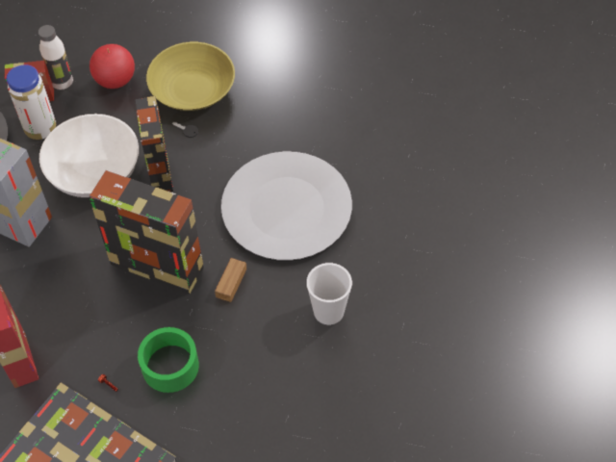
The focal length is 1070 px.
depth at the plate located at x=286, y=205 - 191 centimetres
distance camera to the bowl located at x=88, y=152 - 197 centimetres
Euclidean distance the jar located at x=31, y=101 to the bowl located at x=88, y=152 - 14 centimetres
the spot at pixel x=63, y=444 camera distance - 166 centimetres
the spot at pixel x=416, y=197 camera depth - 192 centimetres
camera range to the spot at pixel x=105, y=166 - 196 centimetres
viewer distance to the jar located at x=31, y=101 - 190 centimetres
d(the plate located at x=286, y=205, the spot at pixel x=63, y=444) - 57 centimetres
